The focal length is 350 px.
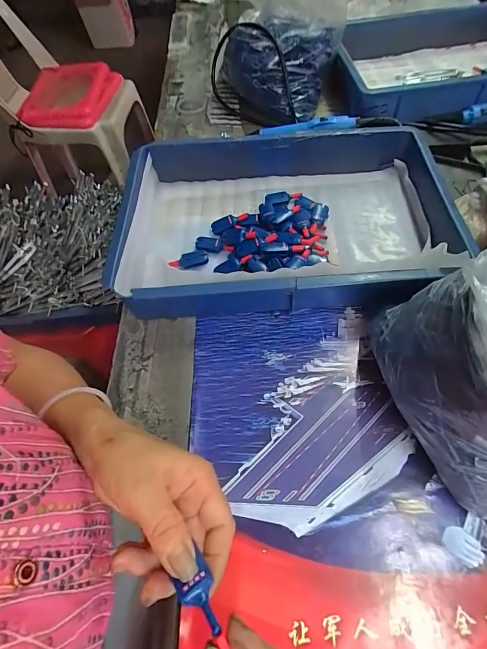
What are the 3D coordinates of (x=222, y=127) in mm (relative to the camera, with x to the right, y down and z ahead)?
(-40, -391, 683)

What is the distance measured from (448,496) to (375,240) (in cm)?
32.2

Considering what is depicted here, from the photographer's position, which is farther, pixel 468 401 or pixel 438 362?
pixel 438 362

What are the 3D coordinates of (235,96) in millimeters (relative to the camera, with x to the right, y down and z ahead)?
(-15, -484, 725)

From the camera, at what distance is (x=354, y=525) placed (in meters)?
0.339

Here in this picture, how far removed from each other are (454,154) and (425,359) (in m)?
0.447

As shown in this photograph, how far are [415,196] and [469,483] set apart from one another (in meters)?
0.385

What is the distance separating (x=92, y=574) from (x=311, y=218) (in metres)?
0.445

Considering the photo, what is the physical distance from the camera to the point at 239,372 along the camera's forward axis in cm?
42.6

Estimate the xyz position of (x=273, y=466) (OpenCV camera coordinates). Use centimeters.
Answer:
(3.2, 14.5, 37.2)

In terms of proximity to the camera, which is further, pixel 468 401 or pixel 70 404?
pixel 70 404

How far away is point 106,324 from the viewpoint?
0.662m

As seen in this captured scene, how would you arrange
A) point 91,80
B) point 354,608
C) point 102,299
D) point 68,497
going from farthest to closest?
point 91,80 > point 102,299 > point 354,608 > point 68,497

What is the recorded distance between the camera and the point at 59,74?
131.3cm

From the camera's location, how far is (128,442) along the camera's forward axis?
10.72 inches

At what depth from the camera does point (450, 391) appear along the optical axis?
267 mm

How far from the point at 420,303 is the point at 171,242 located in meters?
0.348

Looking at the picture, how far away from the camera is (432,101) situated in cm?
55.6

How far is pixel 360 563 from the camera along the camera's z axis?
324mm

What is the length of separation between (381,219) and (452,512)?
375 millimetres

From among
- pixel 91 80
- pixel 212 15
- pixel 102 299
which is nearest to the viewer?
pixel 102 299

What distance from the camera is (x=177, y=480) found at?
257mm
